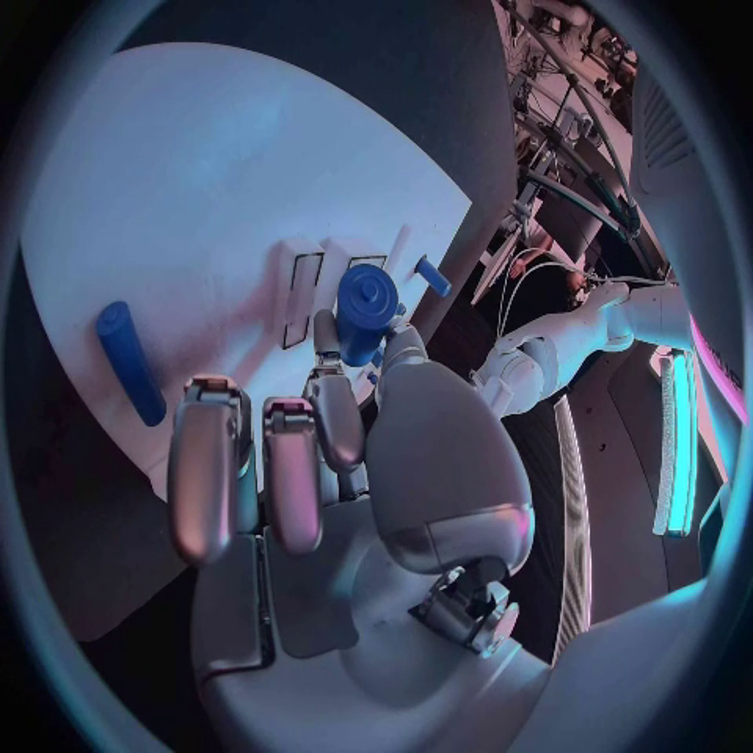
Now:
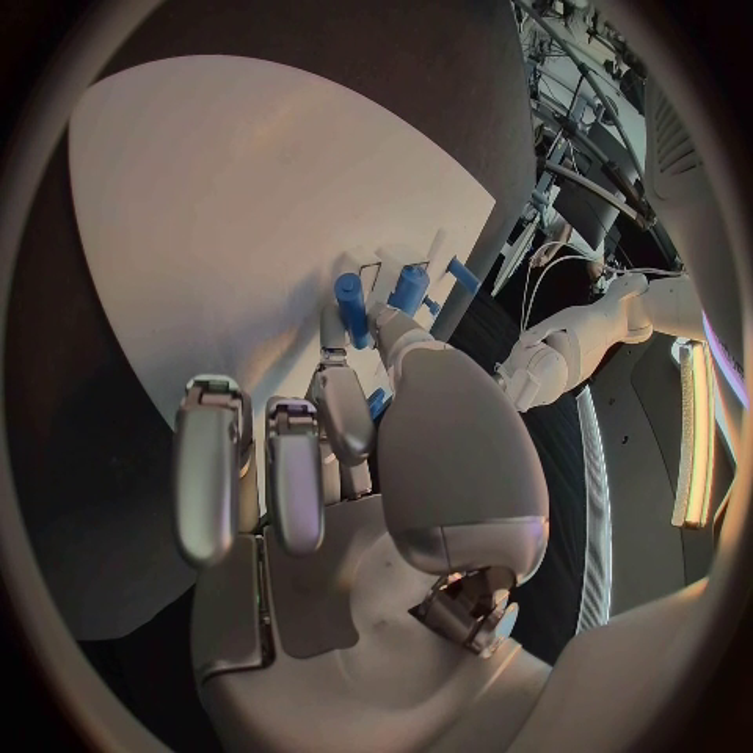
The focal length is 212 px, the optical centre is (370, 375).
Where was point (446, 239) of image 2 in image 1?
[411, 235]
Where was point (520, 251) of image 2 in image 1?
[500, 261]
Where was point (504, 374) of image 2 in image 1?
[478, 381]
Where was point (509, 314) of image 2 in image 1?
[487, 322]
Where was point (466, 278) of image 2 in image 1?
[438, 282]
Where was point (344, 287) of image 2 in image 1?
moved
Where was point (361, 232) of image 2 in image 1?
[303, 220]
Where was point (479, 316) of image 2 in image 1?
[458, 324]
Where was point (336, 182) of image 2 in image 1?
[266, 162]
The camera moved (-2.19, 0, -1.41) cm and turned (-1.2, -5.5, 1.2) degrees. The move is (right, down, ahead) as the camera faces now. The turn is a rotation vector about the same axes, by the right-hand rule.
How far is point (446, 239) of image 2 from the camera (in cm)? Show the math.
Same point in image 1: (411, 235)
Lens distortion: too large to triangulate
Depth ≈ 19.0 cm
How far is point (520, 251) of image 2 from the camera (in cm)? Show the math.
Same point in image 1: (500, 261)
Lens distortion: too large to triangulate
Depth ≈ 129.9 cm
